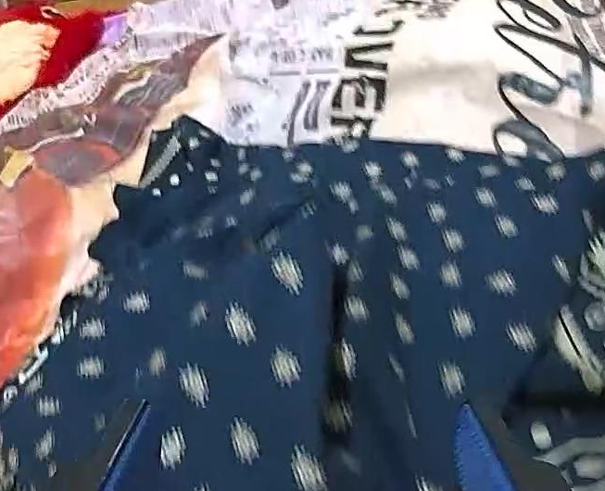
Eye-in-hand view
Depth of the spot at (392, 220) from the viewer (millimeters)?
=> About 291 millimeters
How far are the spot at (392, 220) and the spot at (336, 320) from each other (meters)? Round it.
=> About 0.09 meters
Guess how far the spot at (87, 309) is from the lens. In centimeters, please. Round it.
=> About 30 centimeters
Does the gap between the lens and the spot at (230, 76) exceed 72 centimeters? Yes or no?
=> No
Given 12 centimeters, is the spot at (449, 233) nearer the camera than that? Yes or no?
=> No
